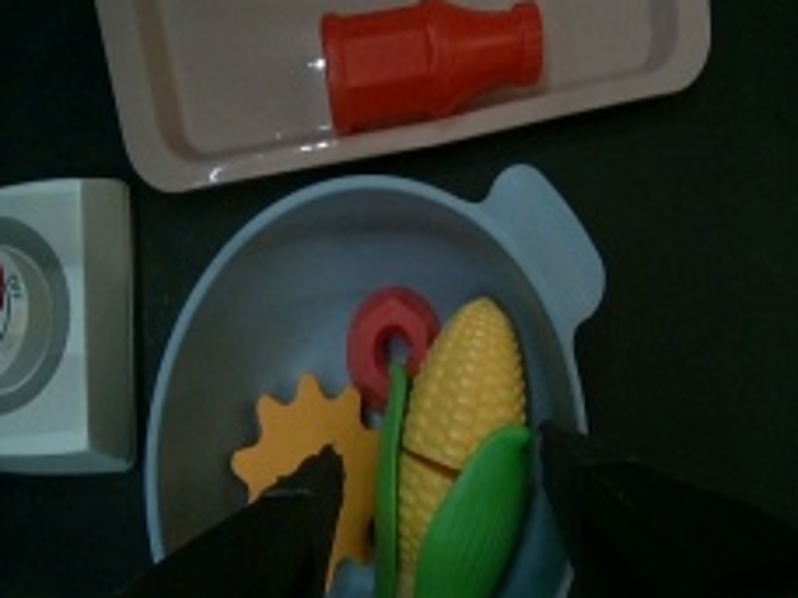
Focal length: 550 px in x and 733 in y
(1) How long would a straight line from the red bottle at pixel x=439, y=57 to the pink tray at pixel x=194, y=117 be?
[a] 20 centimeters
[b] 5 centimeters
[c] 10 centimeters
Solution: [c] 10 centimeters
(2) Estimate the physical length of the red bottle at pixel x=439, y=57 from the picture.
[a] 17 centimeters
[b] 38 centimeters
[c] 8 centimeters
Solution: [c] 8 centimeters
(3) At what distance from the camera does the red bottle at pixel x=439, y=57 appear?
[a] 19 centimeters
[b] 12 centimeters
[c] 32 centimeters
[d] 7 centimeters
Solution: [a] 19 centimeters
